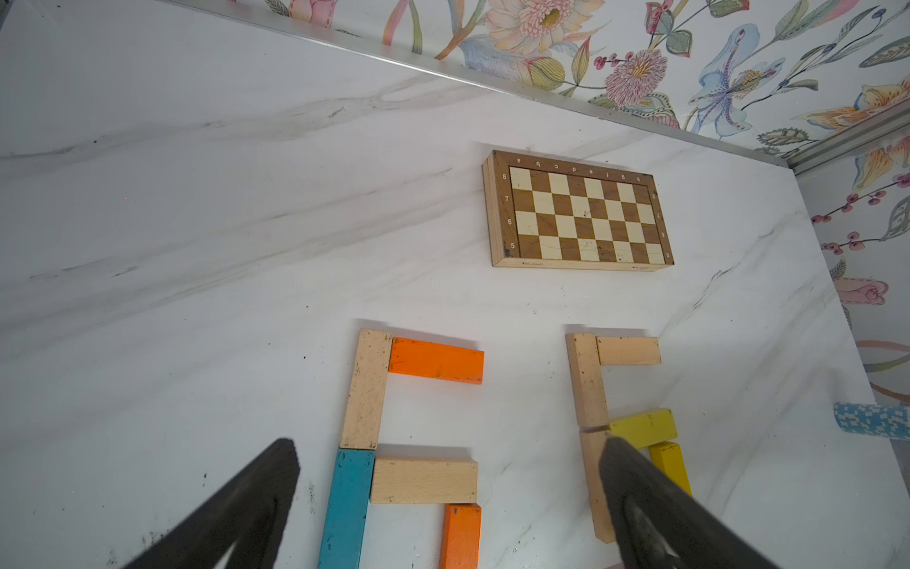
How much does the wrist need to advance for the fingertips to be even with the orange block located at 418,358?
163 millimeters along the approach axis.
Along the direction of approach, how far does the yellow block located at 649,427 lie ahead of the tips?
Still 175 millimeters.
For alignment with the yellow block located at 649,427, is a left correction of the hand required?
no
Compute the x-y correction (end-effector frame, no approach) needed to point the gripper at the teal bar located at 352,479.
Approximately 76 millimeters to the left and 154 millimeters down.
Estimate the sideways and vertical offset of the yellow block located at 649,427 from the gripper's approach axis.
Aligning the claw with the yellow block located at 649,427 in the end effector's frame takes 214 millimeters to the right and 203 millimeters down.
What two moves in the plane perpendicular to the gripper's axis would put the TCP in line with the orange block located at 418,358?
The alignment correction needed for the orange block located at 418,358 in the gripper's own frame is 29 millimeters to the left and 103 millimeters down.
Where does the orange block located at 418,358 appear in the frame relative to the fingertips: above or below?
In the frame, the orange block located at 418,358 is above the fingertips.
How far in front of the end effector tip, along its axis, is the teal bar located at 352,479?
92 millimeters more.
